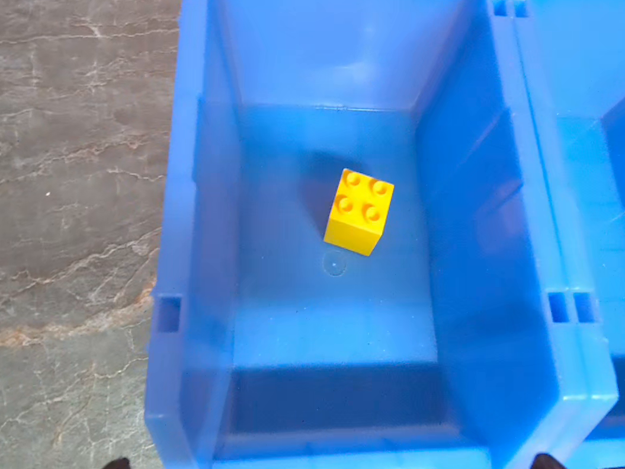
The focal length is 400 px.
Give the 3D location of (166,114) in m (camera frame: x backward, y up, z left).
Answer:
(-0.292, 0.079, 0.103)

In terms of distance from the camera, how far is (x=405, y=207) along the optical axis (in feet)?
0.907

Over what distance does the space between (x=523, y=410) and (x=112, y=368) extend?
0.711 ft

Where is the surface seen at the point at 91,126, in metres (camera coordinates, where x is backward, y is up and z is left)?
(-0.285, 0.069, 0.151)

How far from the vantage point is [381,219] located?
0.230 meters

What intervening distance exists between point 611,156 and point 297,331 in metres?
0.266

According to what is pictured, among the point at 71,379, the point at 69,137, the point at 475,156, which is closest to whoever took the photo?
the point at 475,156

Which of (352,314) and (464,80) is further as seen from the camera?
(352,314)

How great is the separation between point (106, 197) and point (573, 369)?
0.271 metres

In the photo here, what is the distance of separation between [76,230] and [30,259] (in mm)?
30

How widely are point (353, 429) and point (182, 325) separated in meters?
0.138

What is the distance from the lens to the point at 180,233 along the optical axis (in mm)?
147

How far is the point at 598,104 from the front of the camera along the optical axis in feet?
0.958

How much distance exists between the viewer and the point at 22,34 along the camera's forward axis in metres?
0.306

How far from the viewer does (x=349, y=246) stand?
25.7cm

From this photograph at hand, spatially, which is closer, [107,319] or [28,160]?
[107,319]

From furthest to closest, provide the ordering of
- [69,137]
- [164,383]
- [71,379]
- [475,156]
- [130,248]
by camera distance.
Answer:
[69,137] > [130,248] > [71,379] > [475,156] > [164,383]

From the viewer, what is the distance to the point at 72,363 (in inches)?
9.26

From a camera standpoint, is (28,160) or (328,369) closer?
(328,369)

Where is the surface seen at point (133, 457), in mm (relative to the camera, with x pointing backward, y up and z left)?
(-221, -115, 98)

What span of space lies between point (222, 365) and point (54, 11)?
28.3cm

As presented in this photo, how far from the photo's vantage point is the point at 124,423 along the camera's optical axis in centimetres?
22.6

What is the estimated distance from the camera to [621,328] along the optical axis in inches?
10.09
